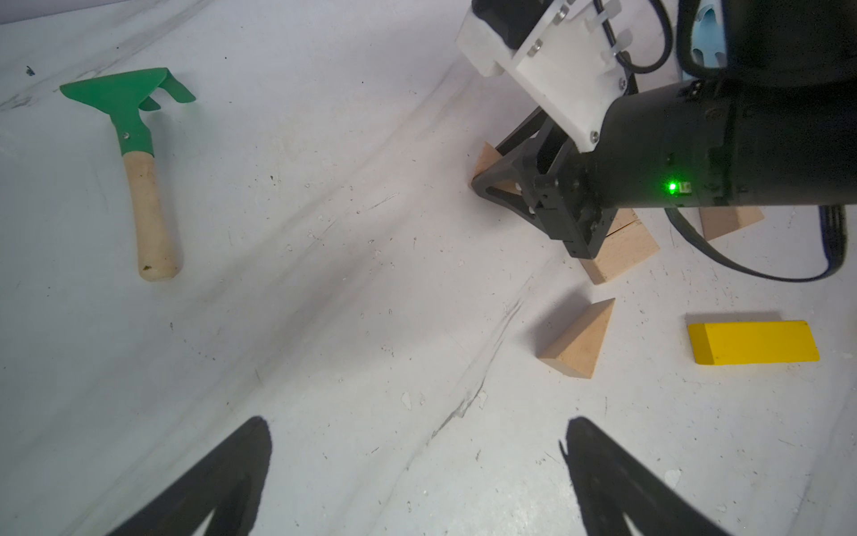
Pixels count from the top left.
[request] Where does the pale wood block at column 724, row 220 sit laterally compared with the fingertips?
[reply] Right by 10 inches
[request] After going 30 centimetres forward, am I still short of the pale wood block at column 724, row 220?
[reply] No
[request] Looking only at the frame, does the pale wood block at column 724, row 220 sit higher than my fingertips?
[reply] Yes
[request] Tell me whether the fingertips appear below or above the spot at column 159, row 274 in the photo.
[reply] Below
